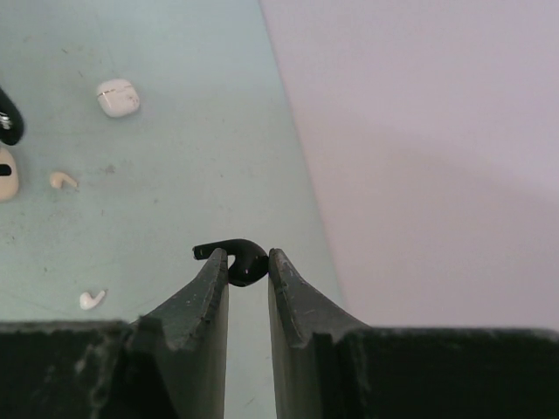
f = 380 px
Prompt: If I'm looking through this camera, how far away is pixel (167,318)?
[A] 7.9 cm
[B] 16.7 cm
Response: A

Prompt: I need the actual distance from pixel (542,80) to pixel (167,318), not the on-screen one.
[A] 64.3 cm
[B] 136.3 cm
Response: A

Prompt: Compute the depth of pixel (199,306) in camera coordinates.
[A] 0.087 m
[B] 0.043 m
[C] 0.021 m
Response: A

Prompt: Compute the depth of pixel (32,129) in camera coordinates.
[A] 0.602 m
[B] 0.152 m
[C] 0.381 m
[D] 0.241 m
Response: C

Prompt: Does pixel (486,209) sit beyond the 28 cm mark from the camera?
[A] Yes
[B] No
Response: A

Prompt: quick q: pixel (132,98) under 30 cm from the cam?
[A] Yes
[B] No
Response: B

